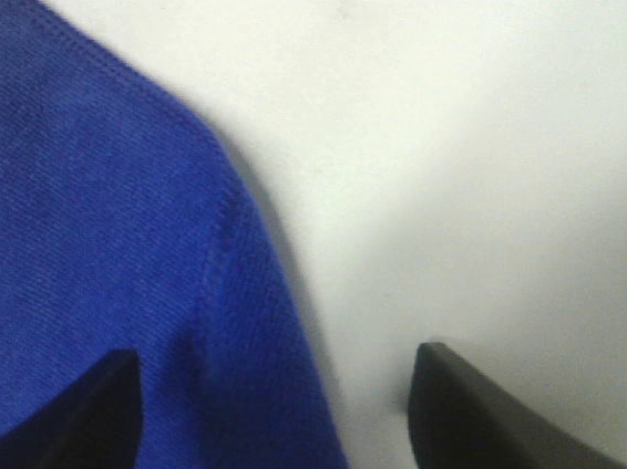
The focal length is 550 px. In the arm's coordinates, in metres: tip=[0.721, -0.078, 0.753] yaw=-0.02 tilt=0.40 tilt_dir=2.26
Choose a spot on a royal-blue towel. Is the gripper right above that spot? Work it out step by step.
Royal-blue towel: pixel (90, 223)
Going straight down, the gripper lands at: (277, 383)
Gap right in the image ≈ -0.049 m
Gap up in the image ≈ 0.035 m
Image right, in the arm's axes = (cos(yaw), sin(yaw)) = (cos(-0.02), sin(-0.02)) = (1.000, -0.020)
Image up, in the arm's axes = (-sin(yaw), cos(yaw)) = (0.020, 1.000)
Move = gap right * image right + gap up * image up = -0.049 * (1.000, -0.020) + 0.035 * (0.020, 1.000) = (-0.048, 0.036) m
Target = tip + move = (0.721, -0.078) + (-0.048, 0.036) = (0.673, -0.042) m
Distance to move = sqrt((-0.048)^2 + 0.036^2) = 0.060 m
Lined up (within 0.02 m)? 0.060 >= 0.02, so no
